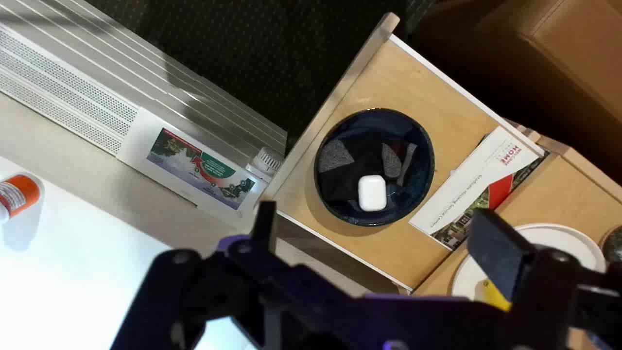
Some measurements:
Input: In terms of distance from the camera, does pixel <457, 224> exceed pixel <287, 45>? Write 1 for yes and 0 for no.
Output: 0
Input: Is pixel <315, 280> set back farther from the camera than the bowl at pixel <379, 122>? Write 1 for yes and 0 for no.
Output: 0
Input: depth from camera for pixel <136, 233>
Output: 56.1 cm
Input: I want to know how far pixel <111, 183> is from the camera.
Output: 62.7 cm
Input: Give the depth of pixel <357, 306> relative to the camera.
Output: 8.3 cm
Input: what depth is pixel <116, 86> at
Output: 67.3 cm
